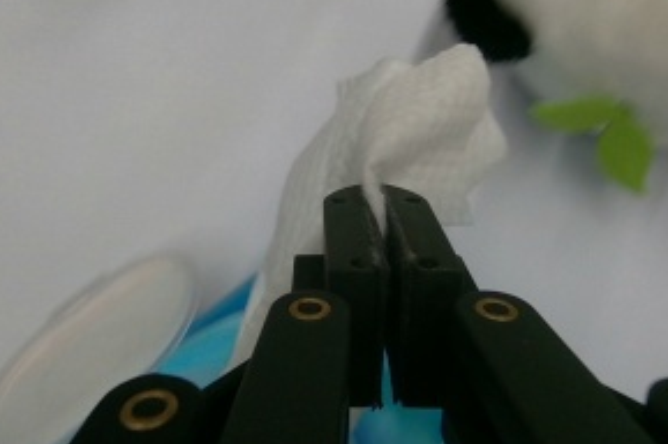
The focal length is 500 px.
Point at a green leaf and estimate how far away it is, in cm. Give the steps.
Location: (622, 142)
Edges: (602, 134), (650, 166)
Apparent size = √((650 - 602)² + (166 - 134)²) = 58 px
Real size ≈ 2.1 cm
Distance from the camera = focal length · real size / apparent size = 500 · 2.1 / 58 = 18.1 cm
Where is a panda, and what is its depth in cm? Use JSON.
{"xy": [648, 10], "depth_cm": 14.7}
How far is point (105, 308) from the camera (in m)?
0.224
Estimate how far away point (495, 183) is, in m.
0.220
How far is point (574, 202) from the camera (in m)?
0.211
